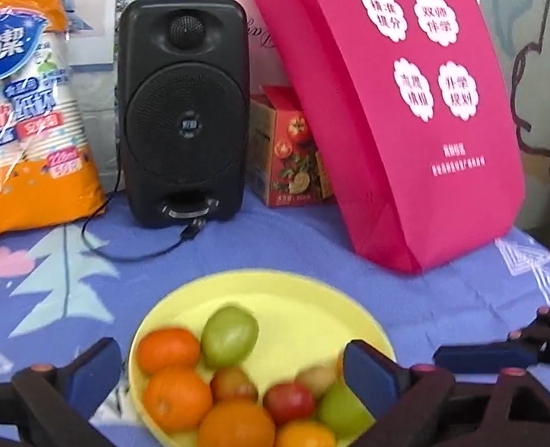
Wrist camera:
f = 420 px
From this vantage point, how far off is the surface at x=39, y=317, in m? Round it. 0.28 metres from the camera.
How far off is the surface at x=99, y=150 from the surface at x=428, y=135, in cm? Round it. 38 centimetres or so.
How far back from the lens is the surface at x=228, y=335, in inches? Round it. About 10 inches from the camera.
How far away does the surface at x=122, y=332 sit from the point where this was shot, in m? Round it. Depth: 0.28 metres.
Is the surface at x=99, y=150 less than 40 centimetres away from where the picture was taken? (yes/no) No.
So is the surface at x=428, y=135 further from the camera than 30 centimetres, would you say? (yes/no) Yes.
